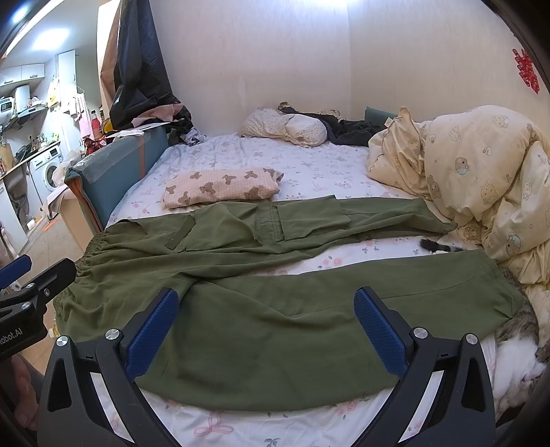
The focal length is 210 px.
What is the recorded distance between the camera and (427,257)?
36.7 cm

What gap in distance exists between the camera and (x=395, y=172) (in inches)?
24.43

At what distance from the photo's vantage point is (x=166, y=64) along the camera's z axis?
1087mm

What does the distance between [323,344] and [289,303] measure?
0.093 metres

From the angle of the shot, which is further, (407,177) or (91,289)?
(407,177)

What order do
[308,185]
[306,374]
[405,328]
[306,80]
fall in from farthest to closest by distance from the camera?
[306,80] > [308,185] > [306,374] > [405,328]

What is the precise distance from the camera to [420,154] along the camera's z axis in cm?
56.3

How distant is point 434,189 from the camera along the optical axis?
0.500 m

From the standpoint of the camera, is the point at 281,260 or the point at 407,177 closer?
the point at 281,260

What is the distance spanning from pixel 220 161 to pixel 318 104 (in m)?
1.160

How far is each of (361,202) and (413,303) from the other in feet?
1.117

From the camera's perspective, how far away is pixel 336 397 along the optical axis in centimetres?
19.5

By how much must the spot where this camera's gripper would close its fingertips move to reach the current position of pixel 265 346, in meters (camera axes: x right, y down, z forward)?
(-0.002, 0.130, 0.138)

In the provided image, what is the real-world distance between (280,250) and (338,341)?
22.4cm

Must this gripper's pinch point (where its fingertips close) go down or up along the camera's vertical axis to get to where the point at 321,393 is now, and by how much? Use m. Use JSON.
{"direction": "down", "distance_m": 0.174}

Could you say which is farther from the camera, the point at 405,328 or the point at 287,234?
the point at 287,234

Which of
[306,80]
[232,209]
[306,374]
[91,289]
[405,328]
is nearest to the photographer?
[405,328]

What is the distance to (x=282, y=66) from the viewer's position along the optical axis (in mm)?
1308

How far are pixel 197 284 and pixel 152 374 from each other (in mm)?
173

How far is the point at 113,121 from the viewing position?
2.624 ft

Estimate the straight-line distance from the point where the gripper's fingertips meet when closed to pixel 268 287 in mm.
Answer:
237

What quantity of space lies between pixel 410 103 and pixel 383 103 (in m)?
0.293

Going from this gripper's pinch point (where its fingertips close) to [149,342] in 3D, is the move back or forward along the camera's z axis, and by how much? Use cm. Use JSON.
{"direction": "back", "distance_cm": 5.7}

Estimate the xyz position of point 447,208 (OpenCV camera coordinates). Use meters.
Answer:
(0.549, -0.061, 0.465)

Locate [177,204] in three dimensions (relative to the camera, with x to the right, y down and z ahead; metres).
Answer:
(-0.249, -0.069, 0.554)

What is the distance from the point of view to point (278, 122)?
4.026 ft

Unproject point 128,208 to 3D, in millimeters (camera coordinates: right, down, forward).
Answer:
(-430, -64, 556)
